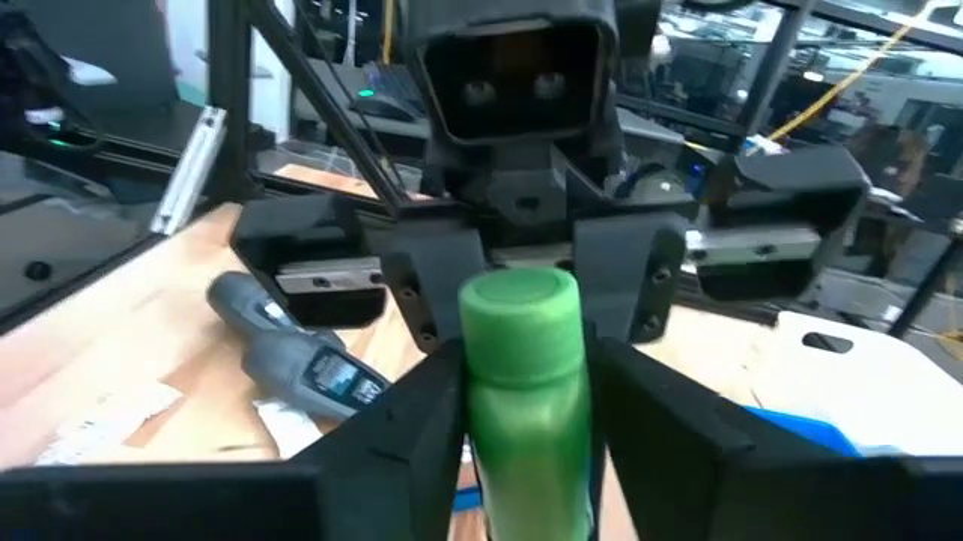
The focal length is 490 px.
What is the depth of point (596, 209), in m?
0.142
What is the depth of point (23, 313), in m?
0.340
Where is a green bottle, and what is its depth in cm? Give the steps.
Pixel: (530, 414)
Opposite edges: (468, 410), (588, 401)
Apparent span = √((588 − 468)² + (410 − 401)²) = 120 px
Physical span ≈ 2.2 cm
Depth = focal length × physical span ÷ apparent span = 490 × 2.2 ÷ 120 = 9.0 cm
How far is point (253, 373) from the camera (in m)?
0.314
